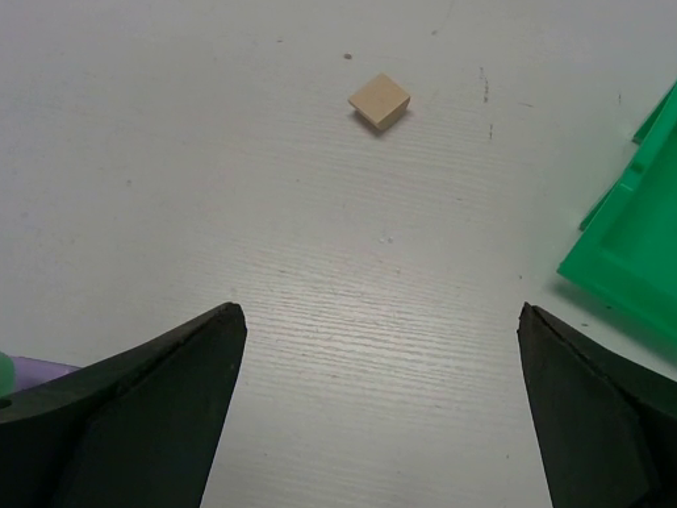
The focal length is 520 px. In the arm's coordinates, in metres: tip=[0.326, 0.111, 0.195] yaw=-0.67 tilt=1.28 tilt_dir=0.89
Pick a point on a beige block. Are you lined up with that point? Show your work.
Beige block: at (380, 101)
Spot straight below the gripper: (384, 399)
Error right in the image ≈ -0.008 m
Error up in the image ≈ 0.204 m
Image right, in the arm's axes = (cos(yaw), sin(yaw)) = (cos(-0.67), sin(-0.67)) = (0.784, -0.621)
Image up, in the arm's axes = (-sin(yaw), cos(yaw)) = (0.621, 0.784)
Move = error right × image right + error up × image up = -0.008 × (0.784, -0.621) + 0.204 × (0.621, 0.784) = (0.120, 0.165) m
New position = tip + move = (0.326, 0.111) + (0.120, 0.165) = (0.446, 0.276) m
Length of the move = √(0.120² + 0.165²) = 0.204 m
Lined up (within 0.02 m)? 0.204 ≥ 0.02, so no
